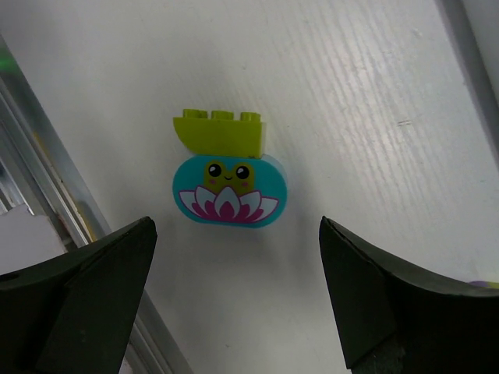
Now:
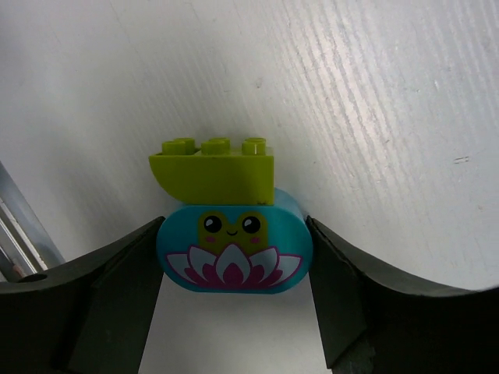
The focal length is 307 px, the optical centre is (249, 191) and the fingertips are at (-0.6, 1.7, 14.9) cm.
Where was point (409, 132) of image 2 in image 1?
[361, 102]
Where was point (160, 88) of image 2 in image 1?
[172, 71]
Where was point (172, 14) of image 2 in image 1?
[181, 16]
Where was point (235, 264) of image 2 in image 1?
[229, 202]
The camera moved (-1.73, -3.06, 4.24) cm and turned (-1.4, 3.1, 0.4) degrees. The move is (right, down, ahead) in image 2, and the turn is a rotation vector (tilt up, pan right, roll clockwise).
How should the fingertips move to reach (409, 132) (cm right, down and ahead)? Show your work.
In image 1: (361, 102)
Lens distortion: small
Without the rotation = (361, 102) rotated by (1.4, -3.1, -0.4) degrees = (343, 95)
Shift in x = 343 - 409 = -66 px
Pixels from centre = 343 - 249 = 94 px
Depth = (focal length * move right - pixels from centre * move ahead) / shift = (307 * (-1.73) - 94 * 4.24) / (-66) = (-531.11 - 398.56) / (-66) = -929.67 / (-66) = 14.1 cm
Right of the camera = (x - centre x) * depth / focal length = (409 - 249) * 14.1 / 307 = 7.3 cm
Down from the camera = (y - centre y) * depth / focal length = (132 - 191) * 14.1 / 307 = -2.7 cm
From the fingertips = (right, down, depth) - fingertips = (7.3, -2.7, 14.1) - (-0.6, 1.7, 14.9) = (7.9, -4.4, -0.8) cm
Between the fingers? no
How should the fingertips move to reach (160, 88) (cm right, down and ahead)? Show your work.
In image 1: (172, 71)
Lens distortion: small
Without the rotation = (172, 71) rotated by (1.4, -3.1, -0.4) degrees = (152, 61)
Shift in y = 61 - 88 = -27 px
Pixels from centre = 61 - 191 = -130 px
Depth = (focal length * move down - pixels from centre * move ahead) / shift = (307 * (-3.06) - (-130) * 4.24) / (-27) = (-939.42 - (-551.2)) / (-27) = -388.22 / (-27) = 14.4 cm
Right of the camera = (x - centre x) * depth / focal length = (160 - 249) * 14.4 / 307 = -4.2 cm
Down from the camera = (y - centre y) * depth / focal length = (88 - 191) * 14.4 / 307 = -4.8 cm
From the fingertips = (right, down, depth) - fingertips = (-4.2, -4.8, 14.4) - (-0.6, 1.7, 14.9) = (-3.6, -6.5, -0.5) cm
Between the fingers? no
